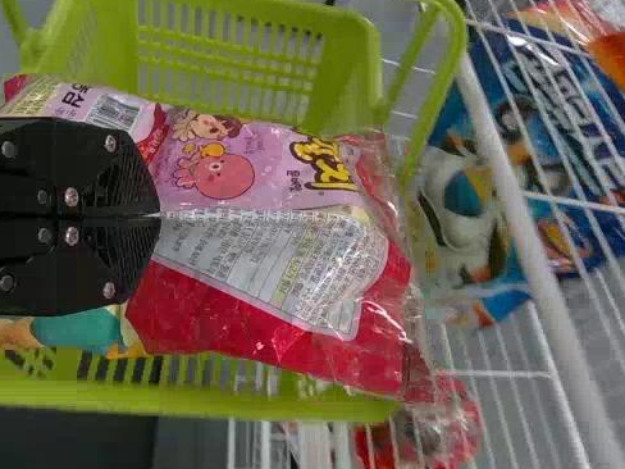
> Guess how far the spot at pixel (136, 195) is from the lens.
The camera is 0.164 metres from the spot at pixel (136, 195).
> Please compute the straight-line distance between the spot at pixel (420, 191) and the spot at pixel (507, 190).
I get 0.276 metres.
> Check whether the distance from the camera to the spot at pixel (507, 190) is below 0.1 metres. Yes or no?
No.
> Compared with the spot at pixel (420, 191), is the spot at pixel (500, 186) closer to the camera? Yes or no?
Yes.
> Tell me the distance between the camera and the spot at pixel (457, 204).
0.488 metres or so.
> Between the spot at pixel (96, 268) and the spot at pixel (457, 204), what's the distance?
roughly 0.402 metres
